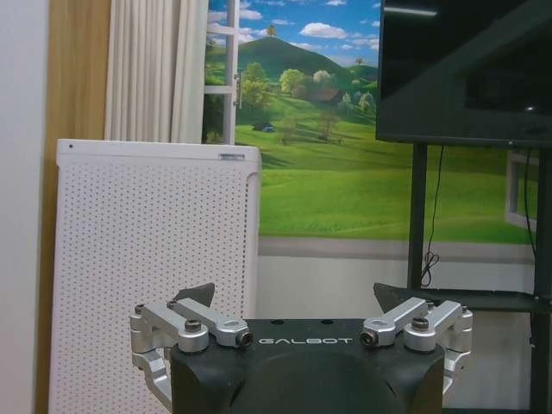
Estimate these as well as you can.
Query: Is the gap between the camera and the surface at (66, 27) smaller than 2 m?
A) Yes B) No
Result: A) Yes
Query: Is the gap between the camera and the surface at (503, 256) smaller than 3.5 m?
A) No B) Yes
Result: B) Yes
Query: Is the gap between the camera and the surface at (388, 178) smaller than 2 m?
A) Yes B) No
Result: A) Yes
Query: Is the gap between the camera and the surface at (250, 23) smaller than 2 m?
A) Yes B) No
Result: A) Yes
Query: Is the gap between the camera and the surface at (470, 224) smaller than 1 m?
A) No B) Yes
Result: A) No
